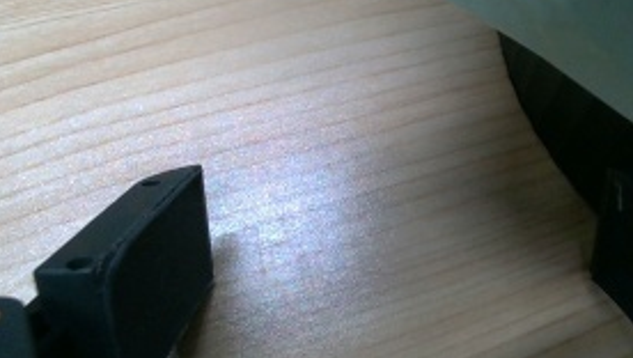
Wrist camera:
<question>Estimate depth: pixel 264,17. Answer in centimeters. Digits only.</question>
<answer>13.8</answer>
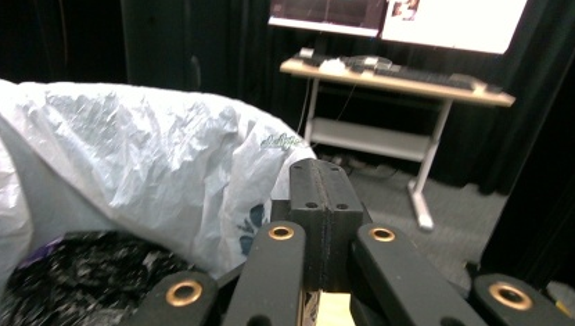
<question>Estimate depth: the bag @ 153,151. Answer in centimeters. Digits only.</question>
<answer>22.8</answer>
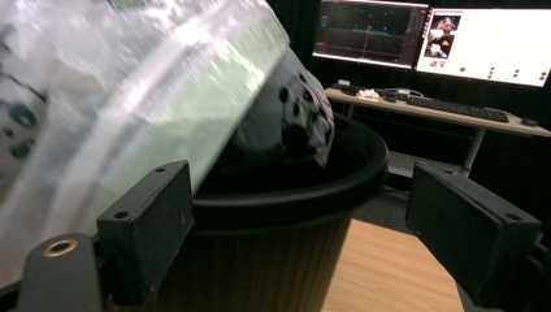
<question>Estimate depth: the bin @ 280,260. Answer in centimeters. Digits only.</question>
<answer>16.2</answer>
